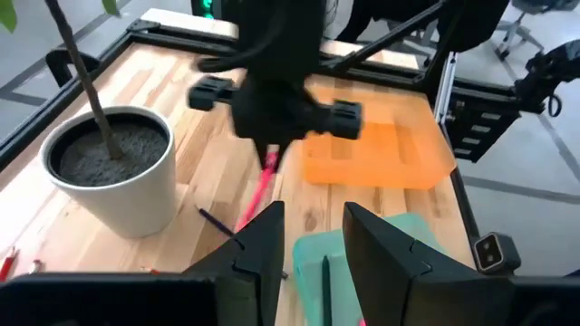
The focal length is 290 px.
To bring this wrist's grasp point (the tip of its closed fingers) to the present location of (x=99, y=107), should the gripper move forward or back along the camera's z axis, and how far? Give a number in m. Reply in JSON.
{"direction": "forward", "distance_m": 0.177}

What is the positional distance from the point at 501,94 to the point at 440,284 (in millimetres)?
868

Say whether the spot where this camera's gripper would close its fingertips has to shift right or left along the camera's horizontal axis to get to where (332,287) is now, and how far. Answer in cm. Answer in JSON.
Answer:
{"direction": "right", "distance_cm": 4.3}

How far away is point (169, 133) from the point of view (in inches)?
13.79

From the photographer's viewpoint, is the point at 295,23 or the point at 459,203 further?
the point at 459,203

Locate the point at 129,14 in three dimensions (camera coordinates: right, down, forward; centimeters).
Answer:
(-149.9, -138.6, 267.2)

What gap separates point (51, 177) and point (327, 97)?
46.1 cm

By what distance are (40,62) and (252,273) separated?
2779mm

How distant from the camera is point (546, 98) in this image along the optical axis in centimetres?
72.3

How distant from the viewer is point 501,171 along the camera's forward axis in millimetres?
1883

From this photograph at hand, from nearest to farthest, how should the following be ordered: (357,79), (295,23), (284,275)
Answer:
1. (295,23)
2. (284,275)
3. (357,79)

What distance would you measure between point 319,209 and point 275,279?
1.274ft

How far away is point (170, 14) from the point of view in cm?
80.5

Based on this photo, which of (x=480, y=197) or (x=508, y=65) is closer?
(x=480, y=197)

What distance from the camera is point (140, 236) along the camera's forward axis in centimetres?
39.9

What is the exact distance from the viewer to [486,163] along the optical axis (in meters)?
1.911

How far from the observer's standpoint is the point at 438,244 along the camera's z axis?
0.377 metres

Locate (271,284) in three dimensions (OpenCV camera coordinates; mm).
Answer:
(-5, 31, 75)

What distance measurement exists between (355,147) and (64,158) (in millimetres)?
450

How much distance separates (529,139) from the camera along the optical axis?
2144 mm

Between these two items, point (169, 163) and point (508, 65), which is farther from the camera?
point (508, 65)

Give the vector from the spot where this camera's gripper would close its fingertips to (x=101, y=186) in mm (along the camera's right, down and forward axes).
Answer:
(-199, 2, 178)

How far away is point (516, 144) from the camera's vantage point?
208.6cm

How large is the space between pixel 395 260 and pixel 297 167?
45.2cm

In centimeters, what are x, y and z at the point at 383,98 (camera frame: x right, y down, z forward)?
(18.7, -13.7, 59.8)

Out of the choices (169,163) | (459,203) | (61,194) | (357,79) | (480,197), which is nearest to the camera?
(169,163)

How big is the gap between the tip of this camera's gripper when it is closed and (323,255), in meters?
0.320
